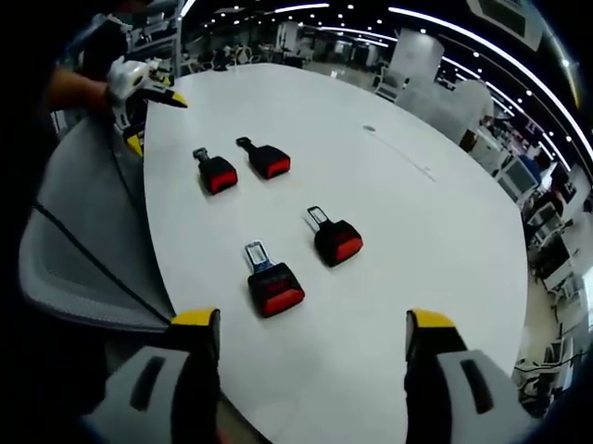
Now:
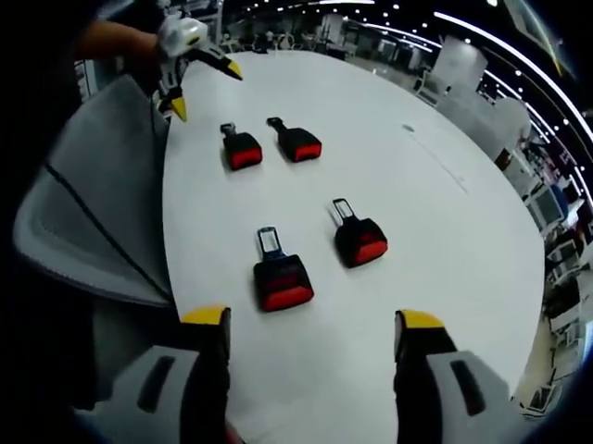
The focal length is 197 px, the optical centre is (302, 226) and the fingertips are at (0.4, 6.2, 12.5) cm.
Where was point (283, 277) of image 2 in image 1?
[275, 284]
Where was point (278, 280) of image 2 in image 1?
[271, 287]
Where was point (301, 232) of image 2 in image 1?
[283, 242]
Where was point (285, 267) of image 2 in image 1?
[275, 275]
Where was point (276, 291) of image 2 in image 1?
[271, 298]
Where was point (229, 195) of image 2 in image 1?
[210, 218]
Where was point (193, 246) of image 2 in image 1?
[186, 270]
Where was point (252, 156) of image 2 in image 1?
[228, 179]
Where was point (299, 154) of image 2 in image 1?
[271, 170]
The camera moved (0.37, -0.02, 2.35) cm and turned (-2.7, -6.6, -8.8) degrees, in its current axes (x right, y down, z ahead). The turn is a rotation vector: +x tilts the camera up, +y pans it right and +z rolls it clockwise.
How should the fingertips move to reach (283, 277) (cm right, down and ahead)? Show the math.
In image 1: (275, 284)
Lens distortion: small
With the camera's turn undone = (275, 284) rotated by (2.7, 6.6, 8.8) degrees = (290, 271)
Parallax in x = 290 - 283 = 7 px, too small to triangulate
Estimated depth: about 16.9 cm
Right of the camera: about -1.8 cm
Down from the camera: about 4.6 cm
Offset = (right, down, depth) - fingertips = (-1.8, 4.6, 16.9) - (0.4, 6.2, 12.5) = (-2.2, -1.6, 4.4) cm
Between the fingers? no
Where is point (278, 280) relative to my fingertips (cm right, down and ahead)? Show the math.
In image 1: (271, 287)
Lens distortion: small
With the camera's turn undone = (271, 287) rotated by (2.7, 6.6, 8.8) degrees = (286, 273)
Parallax in x = 286 - 278 = 8 px, too small to triangulate
Estimated depth: about 16.7 cm
Right of the camera: about -2.2 cm
Down from the camera: about 4.8 cm
Offset = (right, down, depth) - fingertips = (-2.2, 4.8, 16.7) - (0.4, 6.2, 12.5) = (-2.6, -1.4, 4.2) cm
Between the fingers? no
